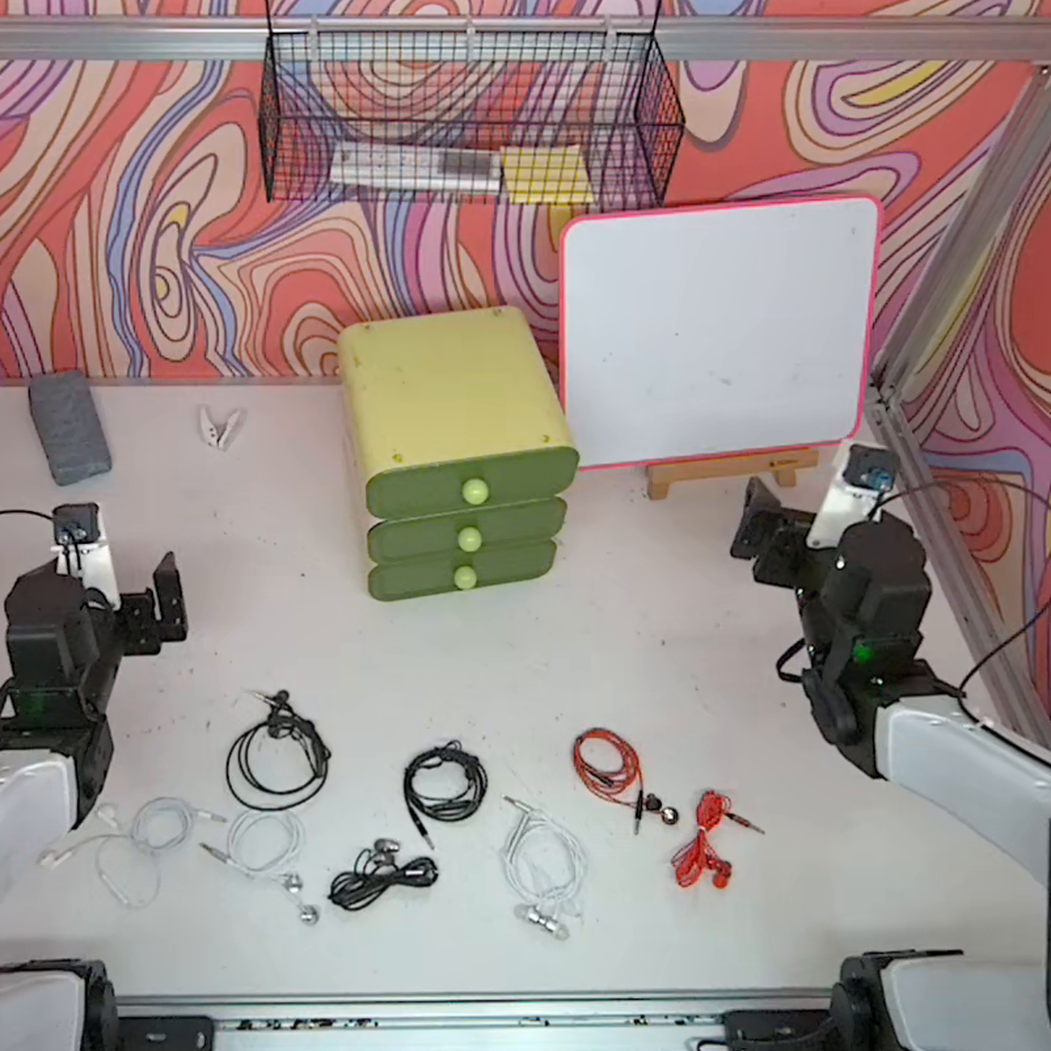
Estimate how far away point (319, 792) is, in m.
0.890
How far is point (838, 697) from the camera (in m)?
0.677
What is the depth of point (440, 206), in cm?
107.8
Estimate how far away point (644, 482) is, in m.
1.099
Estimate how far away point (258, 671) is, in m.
0.979
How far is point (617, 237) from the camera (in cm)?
98.2
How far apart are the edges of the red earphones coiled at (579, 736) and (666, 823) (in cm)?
10.7
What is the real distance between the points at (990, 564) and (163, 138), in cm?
102.6
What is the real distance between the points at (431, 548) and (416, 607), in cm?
9.1
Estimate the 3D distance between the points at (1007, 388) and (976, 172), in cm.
23.5
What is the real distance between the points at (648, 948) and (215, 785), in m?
0.406
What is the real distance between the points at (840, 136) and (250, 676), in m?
0.836
